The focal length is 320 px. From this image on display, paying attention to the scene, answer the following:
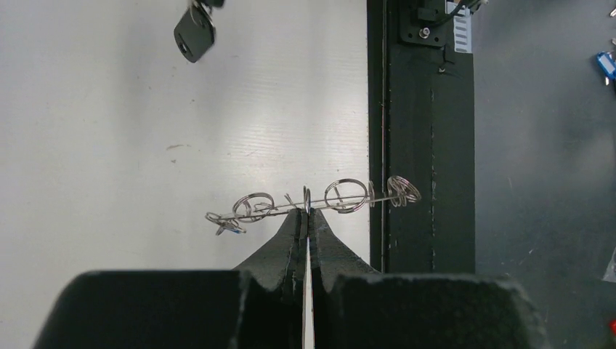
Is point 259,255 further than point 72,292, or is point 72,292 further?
point 259,255

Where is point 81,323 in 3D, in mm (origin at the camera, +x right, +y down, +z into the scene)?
(-22, 14, 30)

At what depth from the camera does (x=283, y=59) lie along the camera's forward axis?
38.7 cm

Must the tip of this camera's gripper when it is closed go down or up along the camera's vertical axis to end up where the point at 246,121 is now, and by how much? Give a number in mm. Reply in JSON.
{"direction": "up", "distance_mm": 85}

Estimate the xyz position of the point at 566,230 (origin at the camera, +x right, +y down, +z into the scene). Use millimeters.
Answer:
(386, 81, 471)

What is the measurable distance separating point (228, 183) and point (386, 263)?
0.22m

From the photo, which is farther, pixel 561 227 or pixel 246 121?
pixel 561 227

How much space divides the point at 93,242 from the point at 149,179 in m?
0.09

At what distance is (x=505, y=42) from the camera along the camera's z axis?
0.47 meters

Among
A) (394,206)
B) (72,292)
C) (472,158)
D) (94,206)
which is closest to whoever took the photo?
(72,292)

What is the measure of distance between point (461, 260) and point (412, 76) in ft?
0.85

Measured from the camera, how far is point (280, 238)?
10.4 centimetres

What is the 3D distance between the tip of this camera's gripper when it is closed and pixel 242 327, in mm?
116

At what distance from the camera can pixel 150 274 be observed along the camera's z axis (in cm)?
3.4

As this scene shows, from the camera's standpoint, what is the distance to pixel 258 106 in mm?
378

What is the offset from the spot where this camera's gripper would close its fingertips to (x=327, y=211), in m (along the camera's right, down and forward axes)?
(0.021, 0.024, 0.240)

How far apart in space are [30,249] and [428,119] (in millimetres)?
485

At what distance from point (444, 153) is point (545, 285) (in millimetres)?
251

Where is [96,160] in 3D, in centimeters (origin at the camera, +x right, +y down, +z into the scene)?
(-23.3, -1.8, 33.6)

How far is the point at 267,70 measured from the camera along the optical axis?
382 millimetres

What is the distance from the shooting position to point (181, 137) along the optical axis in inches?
14.05

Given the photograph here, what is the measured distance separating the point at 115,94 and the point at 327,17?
26.8cm

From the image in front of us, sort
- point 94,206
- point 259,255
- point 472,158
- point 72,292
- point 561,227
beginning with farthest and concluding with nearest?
point 561,227 > point 472,158 > point 94,206 > point 259,255 > point 72,292

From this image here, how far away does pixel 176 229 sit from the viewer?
1.150 feet

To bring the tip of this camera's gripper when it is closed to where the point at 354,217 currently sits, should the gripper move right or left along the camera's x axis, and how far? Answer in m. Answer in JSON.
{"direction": "right", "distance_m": 0.055}

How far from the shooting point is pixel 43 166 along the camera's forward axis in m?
0.33

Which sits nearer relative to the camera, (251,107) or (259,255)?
(259,255)
